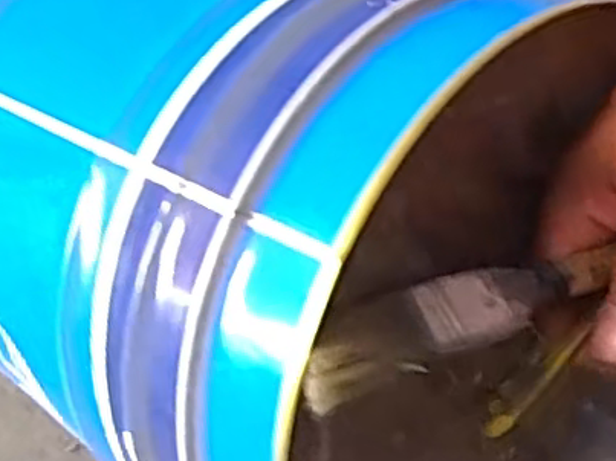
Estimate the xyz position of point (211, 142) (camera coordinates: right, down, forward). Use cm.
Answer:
(-3.0, -2.7, 29.1)

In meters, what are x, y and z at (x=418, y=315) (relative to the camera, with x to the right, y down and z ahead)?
(0.032, 0.025, 0.269)

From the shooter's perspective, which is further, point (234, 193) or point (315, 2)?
point (315, 2)

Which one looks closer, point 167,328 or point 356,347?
point 356,347

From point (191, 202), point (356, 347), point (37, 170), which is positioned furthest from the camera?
point (37, 170)

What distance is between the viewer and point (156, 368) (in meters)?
0.303

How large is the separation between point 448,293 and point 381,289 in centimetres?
2.1

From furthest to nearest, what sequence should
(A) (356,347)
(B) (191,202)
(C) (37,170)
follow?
(C) (37,170), (B) (191,202), (A) (356,347)

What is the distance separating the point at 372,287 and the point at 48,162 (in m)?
0.149

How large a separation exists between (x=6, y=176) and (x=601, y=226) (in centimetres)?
23.7

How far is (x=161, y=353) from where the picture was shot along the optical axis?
0.300 meters

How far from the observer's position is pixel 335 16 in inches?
11.85

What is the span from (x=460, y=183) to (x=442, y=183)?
0.011 metres

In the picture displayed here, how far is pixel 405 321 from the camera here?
26.7 cm

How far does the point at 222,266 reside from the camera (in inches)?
10.88

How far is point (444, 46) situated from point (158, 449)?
0.540 ft

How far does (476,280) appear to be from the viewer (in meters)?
0.283

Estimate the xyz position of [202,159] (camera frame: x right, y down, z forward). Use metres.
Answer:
(-0.033, -0.022, 0.291)

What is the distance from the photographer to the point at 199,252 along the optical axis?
0.282m

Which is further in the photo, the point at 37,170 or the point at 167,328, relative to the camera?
the point at 37,170

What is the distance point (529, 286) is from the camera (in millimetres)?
289

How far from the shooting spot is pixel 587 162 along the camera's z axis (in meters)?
0.292
